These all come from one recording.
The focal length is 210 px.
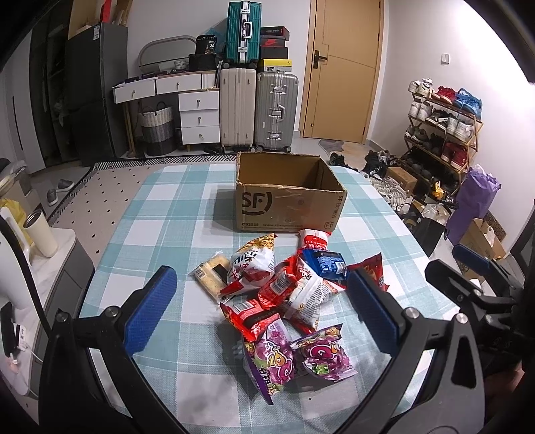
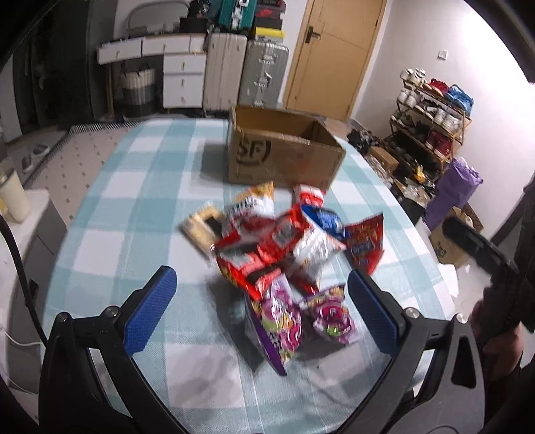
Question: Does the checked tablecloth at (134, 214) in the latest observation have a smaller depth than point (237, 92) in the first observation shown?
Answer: Yes.

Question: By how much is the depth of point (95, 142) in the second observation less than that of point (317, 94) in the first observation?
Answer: 0.86 meters.

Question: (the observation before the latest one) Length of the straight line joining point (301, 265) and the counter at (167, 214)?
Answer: Around 0.31 meters.

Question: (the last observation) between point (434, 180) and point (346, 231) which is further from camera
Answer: Point (434, 180).

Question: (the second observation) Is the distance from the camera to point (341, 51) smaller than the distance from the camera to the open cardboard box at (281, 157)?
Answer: No.

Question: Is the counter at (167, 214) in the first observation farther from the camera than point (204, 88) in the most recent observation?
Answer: No.

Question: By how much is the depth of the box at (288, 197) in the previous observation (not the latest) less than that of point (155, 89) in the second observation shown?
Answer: 1.10 meters.

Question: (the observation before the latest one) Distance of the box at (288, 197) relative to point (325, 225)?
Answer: Around 0.11 meters.

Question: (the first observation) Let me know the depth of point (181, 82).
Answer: Around 1.37 meters.

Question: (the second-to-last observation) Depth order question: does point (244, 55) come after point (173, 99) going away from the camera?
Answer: No.

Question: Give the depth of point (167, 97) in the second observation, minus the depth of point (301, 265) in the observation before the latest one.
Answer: 1.16 meters.

